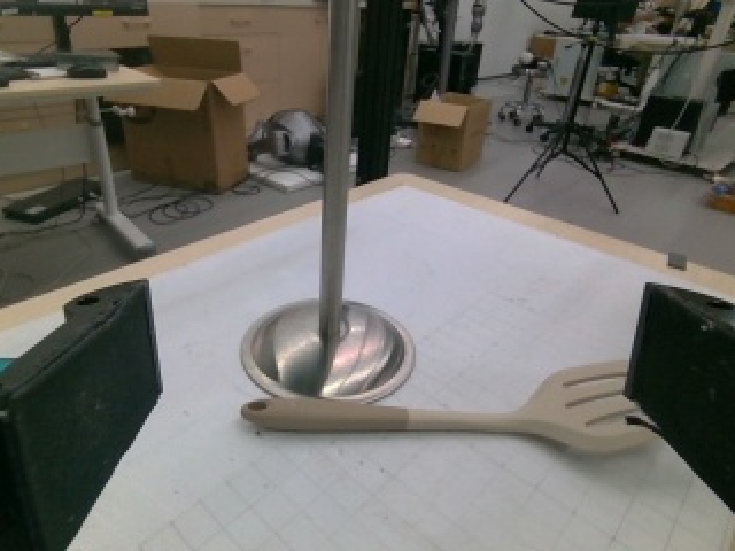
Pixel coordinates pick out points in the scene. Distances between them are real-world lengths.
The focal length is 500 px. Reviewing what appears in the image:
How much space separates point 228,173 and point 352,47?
2249 mm

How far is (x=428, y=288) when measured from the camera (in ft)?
1.75

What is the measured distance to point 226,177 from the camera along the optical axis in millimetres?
2426

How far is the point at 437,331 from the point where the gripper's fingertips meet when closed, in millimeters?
359

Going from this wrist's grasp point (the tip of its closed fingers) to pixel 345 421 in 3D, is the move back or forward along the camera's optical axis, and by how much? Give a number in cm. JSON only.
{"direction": "forward", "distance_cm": 23.4}

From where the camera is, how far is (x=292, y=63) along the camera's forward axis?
3019 mm

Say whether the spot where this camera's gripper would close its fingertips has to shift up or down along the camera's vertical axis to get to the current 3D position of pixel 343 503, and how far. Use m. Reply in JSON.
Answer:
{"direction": "down", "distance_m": 0.132}

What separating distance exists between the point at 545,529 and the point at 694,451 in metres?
0.26

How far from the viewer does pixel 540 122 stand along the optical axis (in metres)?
3.79

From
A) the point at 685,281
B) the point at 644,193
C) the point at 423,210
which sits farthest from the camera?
the point at 644,193

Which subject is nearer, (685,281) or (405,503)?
(405,503)

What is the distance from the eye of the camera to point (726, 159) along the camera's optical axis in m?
3.37

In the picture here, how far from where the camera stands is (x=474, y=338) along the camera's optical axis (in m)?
0.46

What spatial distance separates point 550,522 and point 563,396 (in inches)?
3.71

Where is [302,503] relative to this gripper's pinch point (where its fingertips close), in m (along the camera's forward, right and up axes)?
(0.187, -0.044, -0.132)

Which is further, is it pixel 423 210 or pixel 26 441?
pixel 423 210

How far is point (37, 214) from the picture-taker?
1.99 m

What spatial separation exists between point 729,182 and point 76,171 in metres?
3.41

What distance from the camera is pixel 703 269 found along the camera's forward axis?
663 mm

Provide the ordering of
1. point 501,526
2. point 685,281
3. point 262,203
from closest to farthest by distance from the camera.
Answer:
point 501,526 < point 685,281 < point 262,203

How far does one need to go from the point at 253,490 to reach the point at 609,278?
18.18 inches

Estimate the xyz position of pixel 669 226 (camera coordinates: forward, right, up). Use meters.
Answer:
(2.459, 1.448, 0.238)

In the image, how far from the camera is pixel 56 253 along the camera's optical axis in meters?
1.79

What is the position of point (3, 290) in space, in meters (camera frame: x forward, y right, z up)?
(1.571, -1.199, -0.049)

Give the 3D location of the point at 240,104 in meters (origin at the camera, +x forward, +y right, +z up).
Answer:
(2.256, -0.587, 0.785)

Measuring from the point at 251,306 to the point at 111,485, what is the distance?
212 mm

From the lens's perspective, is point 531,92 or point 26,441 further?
point 531,92
